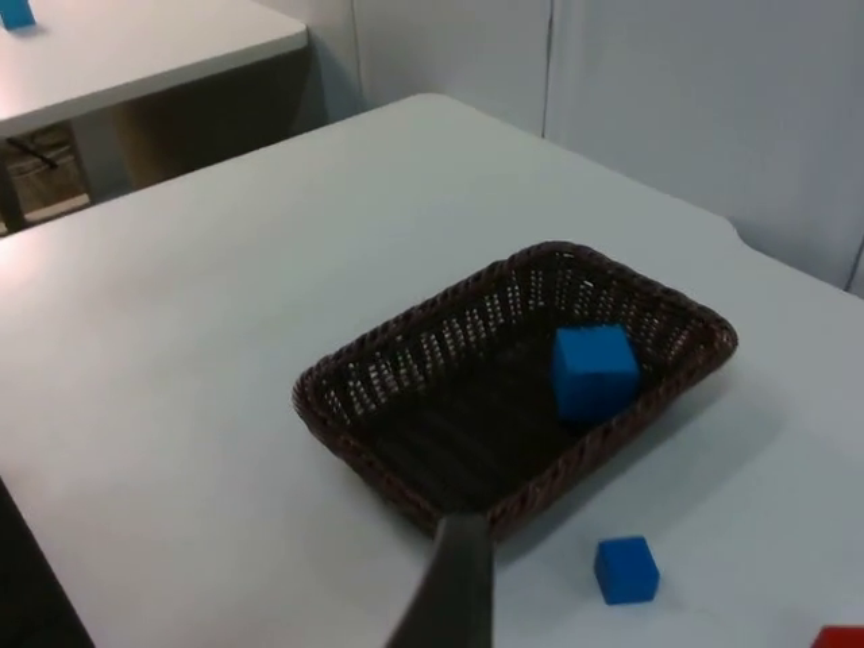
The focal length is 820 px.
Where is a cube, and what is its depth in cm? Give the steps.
Location: (594, 371)
Edges: (551, 378), (639, 373)
Apparent size = √((639 - 551)² + (378 - 373)²) = 88 px
Physical size ≈ 6.3 cm
Depth = focal length · physical size / apparent size = 820 · 6.3 / 88 = 58.7 cm
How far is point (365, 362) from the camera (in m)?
0.594
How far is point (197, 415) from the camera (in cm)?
64.5
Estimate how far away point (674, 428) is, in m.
0.612
